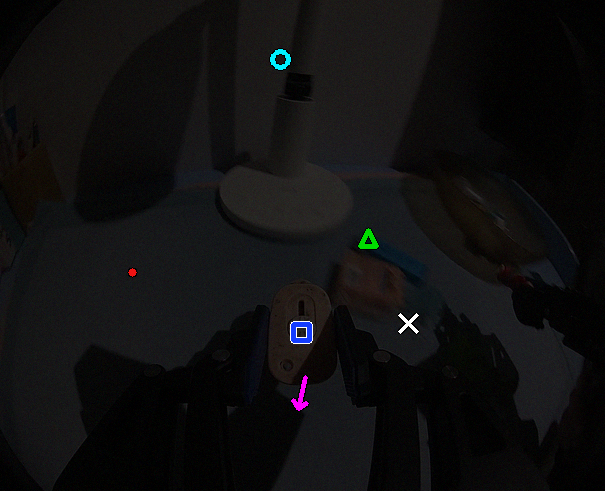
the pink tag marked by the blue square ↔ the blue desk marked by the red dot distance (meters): 0.164
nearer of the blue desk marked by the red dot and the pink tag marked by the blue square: pink tag
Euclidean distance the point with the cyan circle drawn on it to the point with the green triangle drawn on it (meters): 0.250
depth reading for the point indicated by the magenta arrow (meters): 0.126
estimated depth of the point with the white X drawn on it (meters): 0.180
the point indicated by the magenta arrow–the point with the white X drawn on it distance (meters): 0.115
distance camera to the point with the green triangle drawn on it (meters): 0.227
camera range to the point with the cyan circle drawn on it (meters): 0.219
